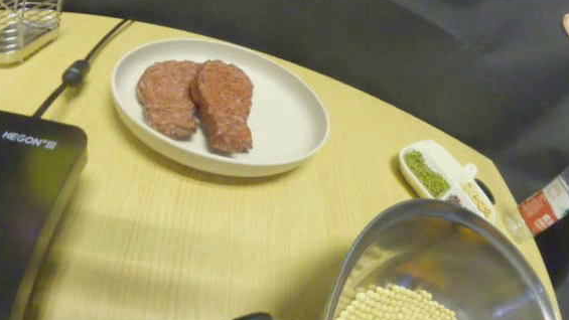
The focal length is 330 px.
The range from the camera to pixel [495, 86] is 55.1 cm.
From the viewpoint of this photo, pixel [405, 176] is 37.8 cm away.
Seen from the camera, pixel [269, 41] lies at a depth of 49.6 cm.
